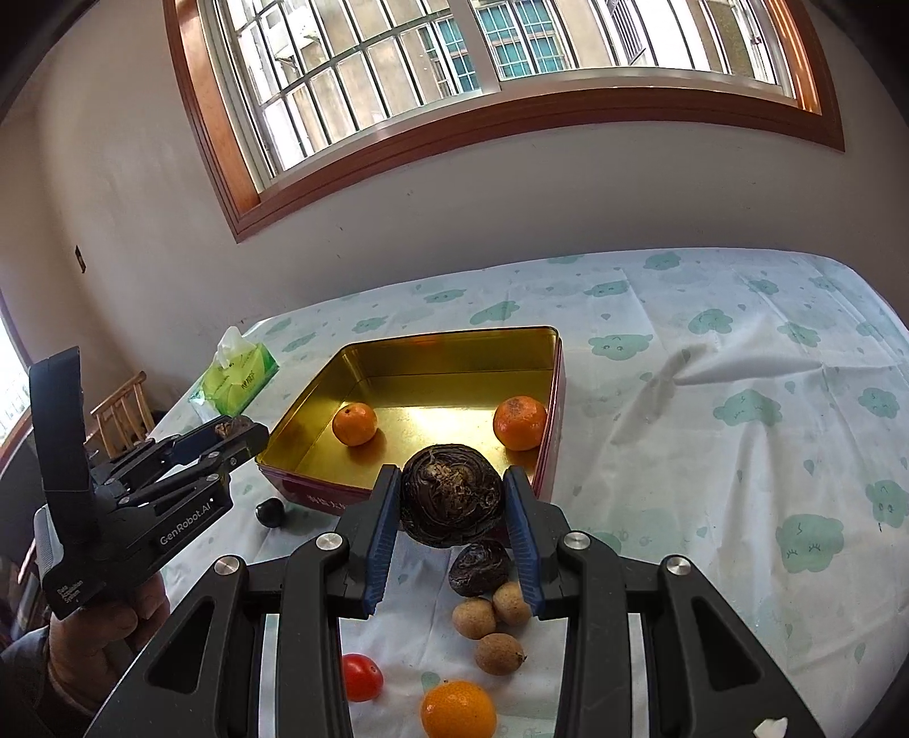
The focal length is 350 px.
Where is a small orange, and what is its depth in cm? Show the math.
Location: (518, 421)
Opposite edges: (519, 395), (519, 451)
Size in the image = 451 − 395 = 56 px
Physical size ≈ 4.0 cm
Distance from the camera = focal length × physical size / size in the image = 350 × 4.0 / 56 = 25.0 cm
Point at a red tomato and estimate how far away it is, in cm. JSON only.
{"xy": [364, 680], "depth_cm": 13.2}
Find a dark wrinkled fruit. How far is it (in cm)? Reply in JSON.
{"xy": [453, 498], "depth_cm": 10.7}
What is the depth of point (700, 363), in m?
0.260
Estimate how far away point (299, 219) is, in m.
0.731
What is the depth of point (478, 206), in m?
0.613
